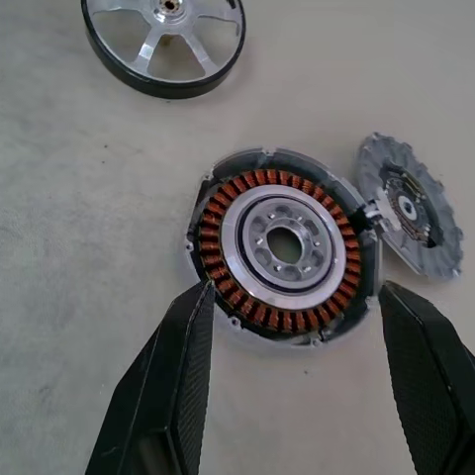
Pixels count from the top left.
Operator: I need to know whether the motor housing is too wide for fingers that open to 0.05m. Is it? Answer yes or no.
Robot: Yes.
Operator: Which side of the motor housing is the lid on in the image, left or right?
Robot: Right.
